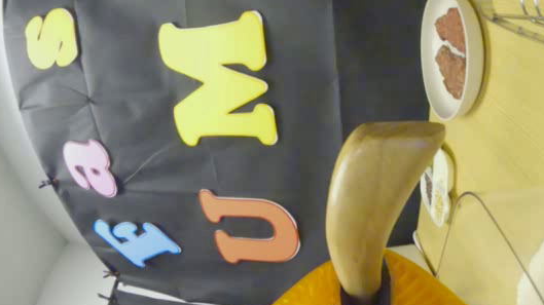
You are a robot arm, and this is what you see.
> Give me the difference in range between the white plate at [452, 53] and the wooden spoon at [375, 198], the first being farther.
0.359 meters.
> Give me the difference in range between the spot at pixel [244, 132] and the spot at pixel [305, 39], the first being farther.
0.160 meters.
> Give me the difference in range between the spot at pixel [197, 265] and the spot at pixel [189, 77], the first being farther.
0.296 meters.
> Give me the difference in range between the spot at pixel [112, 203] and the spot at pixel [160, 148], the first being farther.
0.143 meters.
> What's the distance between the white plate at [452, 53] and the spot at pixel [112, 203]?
1.120 meters.
